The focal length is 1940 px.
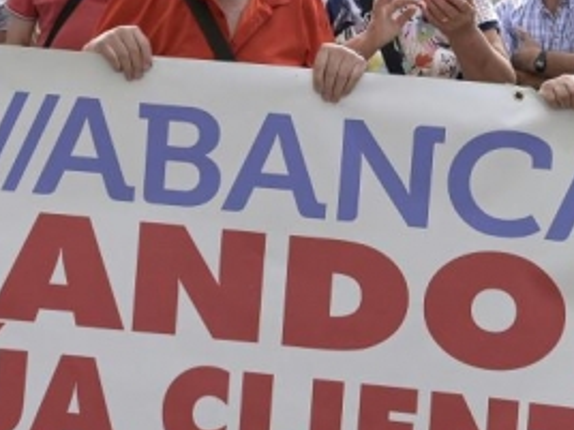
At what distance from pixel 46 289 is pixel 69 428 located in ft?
0.89

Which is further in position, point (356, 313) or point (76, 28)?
point (76, 28)

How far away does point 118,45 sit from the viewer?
12.2 ft

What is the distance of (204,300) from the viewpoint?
3686 mm

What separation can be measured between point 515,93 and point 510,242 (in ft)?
0.94

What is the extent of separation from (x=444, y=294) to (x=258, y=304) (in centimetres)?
35

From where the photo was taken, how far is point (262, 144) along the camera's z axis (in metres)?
3.72

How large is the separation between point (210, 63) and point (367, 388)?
69 centimetres

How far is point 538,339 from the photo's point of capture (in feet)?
11.9

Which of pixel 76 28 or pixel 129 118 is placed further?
pixel 76 28

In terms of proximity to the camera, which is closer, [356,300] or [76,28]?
[356,300]

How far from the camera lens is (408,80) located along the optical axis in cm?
372

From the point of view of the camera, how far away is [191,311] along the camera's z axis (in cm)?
369

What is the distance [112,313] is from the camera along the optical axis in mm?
3713

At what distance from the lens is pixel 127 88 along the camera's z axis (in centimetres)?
376

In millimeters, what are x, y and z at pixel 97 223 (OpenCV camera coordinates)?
(-365, 17, 3734)

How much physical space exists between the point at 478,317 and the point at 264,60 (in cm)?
74

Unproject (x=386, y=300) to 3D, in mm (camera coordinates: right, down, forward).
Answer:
(184, 159, 3649)

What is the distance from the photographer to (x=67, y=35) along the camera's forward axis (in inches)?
228

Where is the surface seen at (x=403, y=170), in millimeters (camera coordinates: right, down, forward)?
(219, -85, 3687)

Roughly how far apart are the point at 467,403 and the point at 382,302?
0.24m
